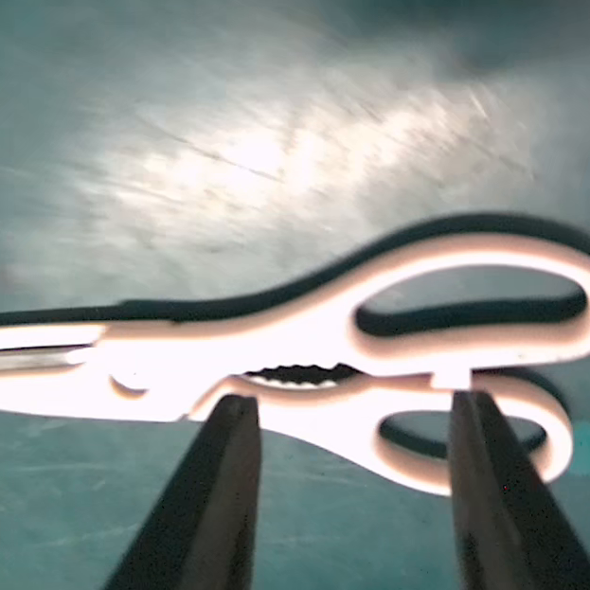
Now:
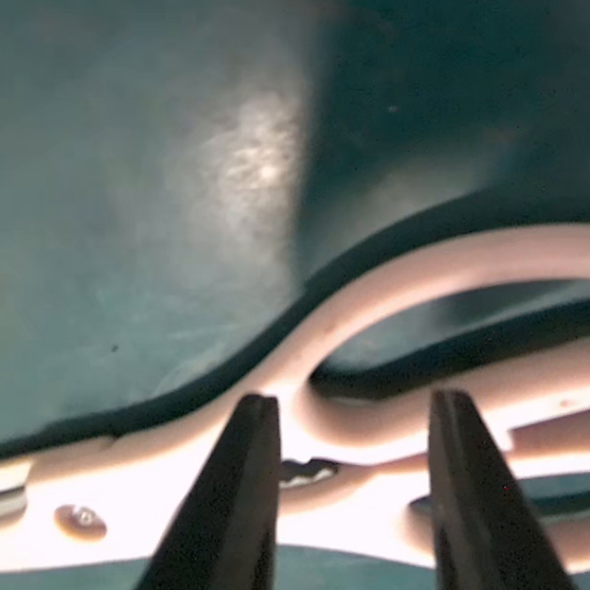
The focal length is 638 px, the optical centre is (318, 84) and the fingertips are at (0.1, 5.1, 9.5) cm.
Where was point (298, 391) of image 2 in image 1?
[346, 316]
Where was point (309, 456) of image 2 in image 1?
[336, 362]
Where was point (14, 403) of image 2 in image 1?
[93, 279]
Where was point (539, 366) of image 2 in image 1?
[498, 328]
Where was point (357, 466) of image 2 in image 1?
[365, 376]
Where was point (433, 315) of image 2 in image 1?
[449, 284]
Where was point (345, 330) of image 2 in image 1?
[387, 279]
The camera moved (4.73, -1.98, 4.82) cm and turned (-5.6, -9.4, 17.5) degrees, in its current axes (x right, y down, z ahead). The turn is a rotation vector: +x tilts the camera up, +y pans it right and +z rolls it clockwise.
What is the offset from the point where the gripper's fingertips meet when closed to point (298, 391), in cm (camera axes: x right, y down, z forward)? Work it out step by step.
Same point in image 1: (346, 316)
Lens distortion: small
Corrected for the turn = (346, 316) rotated by (5.6, 9.4, -17.5) degrees = (509, 219)
Disparity in x = 509 - 298 = 211 px
Pixels from centre = 509 - 318 = 191 px
Depth = (focal length · move right - pixels from centre · move ahead) / disparity = (638 · 4.73 - 191 · 4.82) / 211 = (3017.74 - 920.62) / 211 = 2097.12 / 211 = 9.9 cm
Right of the camera ≈ -0.3 cm
Down from the camera ≈ 4.5 cm
Offset = (right, down, depth) - fingertips = (-0.3, 4.5, 9.9) - (0.1, 5.1, 9.5) = (-0.4, -0.6, 0.4) cm
If I closed now, would that point be between the fingertips? maybe
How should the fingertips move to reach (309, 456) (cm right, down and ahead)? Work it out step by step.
Same point in image 1: (336, 362)
Lens distortion: small
Corrected for the turn = (336, 362) rotated by (5.6, 9.4, -17.5) degrees = (512, 264)
Disparity in x = 512 - 309 = 203 px
Pixels from centre = 512 - 318 = 194 px
Depth = (focal length · move right - pixels from centre · move ahead) / disparity = (638 · 4.73 - 194 · 4.82) / 203 = (3017.74 - 935.08) / 203 = 2082.66 / 203 = 10.3 cm
Right of the camera ≈ -0.2 cm
Down from the camera ≈ 5.7 cm
Offset = (right, down, depth) - fingertips = (-0.2, 5.7, 10.3) - (0.1, 5.1, 9.5) = (-0.3, 0.6, 0.8) cm
If I closed now, would that point be between the fingertips? yes
